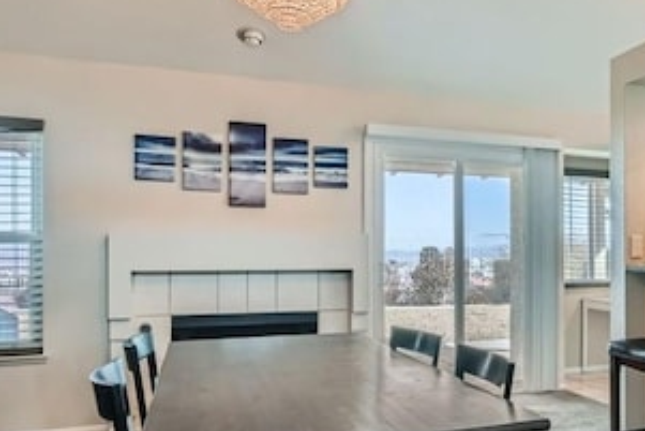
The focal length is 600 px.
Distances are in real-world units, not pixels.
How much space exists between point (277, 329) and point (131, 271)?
1.02m

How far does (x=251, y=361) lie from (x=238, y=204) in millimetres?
2195

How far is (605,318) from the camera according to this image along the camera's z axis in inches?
213

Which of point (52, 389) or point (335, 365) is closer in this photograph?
point (335, 365)

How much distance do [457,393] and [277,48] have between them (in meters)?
2.97

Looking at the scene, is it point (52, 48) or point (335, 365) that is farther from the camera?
point (52, 48)

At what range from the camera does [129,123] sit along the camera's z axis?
14.3 feet

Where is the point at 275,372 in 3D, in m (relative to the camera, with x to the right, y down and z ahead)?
(-0.15, 0.56, 2.15)

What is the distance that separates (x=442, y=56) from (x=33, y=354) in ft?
10.8

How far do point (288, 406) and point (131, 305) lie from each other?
2736mm

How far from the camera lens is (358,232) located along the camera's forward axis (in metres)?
4.60

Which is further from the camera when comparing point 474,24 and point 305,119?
point 305,119

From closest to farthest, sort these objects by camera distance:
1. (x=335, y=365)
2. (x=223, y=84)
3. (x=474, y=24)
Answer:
(x=335, y=365)
(x=474, y=24)
(x=223, y=84)

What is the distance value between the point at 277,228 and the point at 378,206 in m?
0.78

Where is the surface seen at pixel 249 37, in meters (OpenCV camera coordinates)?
(-0.41, -1.09, 3.97)

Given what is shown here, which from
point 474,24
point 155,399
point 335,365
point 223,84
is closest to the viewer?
point 155,399

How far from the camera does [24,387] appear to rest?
4.13 meters

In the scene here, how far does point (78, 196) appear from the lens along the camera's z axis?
4.28 meters

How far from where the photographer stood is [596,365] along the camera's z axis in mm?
5377

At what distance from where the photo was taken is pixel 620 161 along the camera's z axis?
321 centimetres

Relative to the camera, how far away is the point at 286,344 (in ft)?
9.10

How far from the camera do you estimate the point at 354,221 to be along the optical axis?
4.61 metres

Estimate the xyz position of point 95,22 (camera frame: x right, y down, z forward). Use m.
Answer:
(-1.27, -1.11, 3.91)
